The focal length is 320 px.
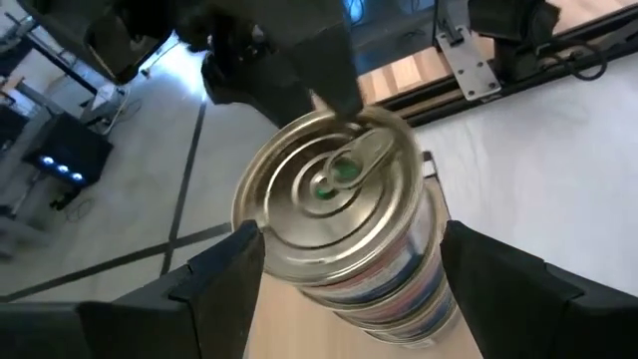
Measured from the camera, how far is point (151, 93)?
3.23m

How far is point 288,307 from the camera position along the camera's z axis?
0.29 m

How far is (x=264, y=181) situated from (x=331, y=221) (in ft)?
0.14

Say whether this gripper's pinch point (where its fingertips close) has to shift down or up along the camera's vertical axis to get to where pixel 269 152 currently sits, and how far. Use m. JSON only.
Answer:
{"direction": "up", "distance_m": 0.034}

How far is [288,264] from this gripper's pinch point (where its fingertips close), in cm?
3.2

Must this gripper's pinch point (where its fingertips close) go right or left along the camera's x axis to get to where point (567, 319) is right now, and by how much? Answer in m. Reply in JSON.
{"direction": "right", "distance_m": 0.034}

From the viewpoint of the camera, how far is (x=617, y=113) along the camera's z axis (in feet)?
1.33

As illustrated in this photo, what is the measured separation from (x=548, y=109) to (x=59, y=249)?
3063 millimetres

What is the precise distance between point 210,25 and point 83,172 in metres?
3.15

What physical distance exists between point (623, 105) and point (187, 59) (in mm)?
3560

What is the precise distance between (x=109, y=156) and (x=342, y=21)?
3375mm

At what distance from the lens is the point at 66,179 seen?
2664 mm

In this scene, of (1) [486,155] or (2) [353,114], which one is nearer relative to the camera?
(2) [353,114]

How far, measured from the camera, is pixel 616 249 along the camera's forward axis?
1.087ft

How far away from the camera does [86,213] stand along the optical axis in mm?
2512

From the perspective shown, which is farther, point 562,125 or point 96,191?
point 96,191

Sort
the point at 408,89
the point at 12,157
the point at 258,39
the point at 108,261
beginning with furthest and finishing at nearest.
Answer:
the point at 12,157 > the point at 108,261 > the point at 408,89 > the point at 258,39

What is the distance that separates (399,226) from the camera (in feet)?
0.39

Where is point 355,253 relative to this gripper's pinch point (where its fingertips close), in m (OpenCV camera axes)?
(0.002, 0.007, 0.009)

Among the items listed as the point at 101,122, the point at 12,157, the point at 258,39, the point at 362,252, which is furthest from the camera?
the point at 101,122

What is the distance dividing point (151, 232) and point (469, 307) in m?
2.23

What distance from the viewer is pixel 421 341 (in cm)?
21.3

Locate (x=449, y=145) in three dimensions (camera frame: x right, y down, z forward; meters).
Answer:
(0.191, -0.057, 0.486)

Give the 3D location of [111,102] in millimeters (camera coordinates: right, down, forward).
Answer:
(-2135, -819, 3234)

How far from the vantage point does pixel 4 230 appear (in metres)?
2.37

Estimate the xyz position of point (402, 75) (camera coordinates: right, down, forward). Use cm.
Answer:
(15.2, -20.4, 61.0)

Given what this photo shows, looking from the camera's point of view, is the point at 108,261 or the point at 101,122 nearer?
the point at 108,261
